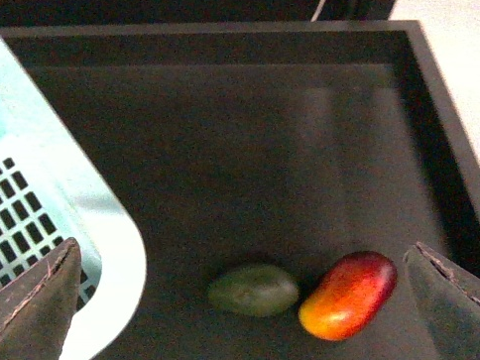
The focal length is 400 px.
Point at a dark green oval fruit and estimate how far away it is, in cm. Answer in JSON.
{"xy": [253, 290], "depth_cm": 42.1}
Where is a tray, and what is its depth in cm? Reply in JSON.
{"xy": [297, 146], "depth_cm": 58.4}
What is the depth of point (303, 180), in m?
0.55
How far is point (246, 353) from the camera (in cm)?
42.0
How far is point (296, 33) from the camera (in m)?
0.63
